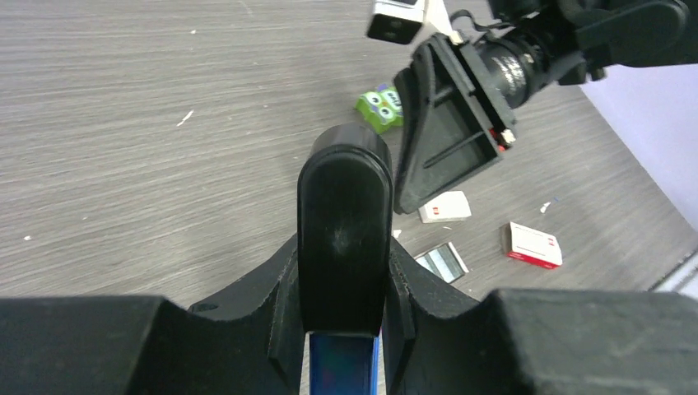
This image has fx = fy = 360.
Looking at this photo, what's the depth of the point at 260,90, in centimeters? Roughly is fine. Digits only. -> 40
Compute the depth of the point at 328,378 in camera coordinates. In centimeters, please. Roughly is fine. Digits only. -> 12
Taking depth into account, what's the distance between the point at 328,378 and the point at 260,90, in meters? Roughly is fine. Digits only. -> 0.34
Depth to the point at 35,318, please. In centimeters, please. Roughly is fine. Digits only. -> 3
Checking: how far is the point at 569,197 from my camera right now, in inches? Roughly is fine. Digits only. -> 19
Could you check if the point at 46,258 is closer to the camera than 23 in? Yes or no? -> yes
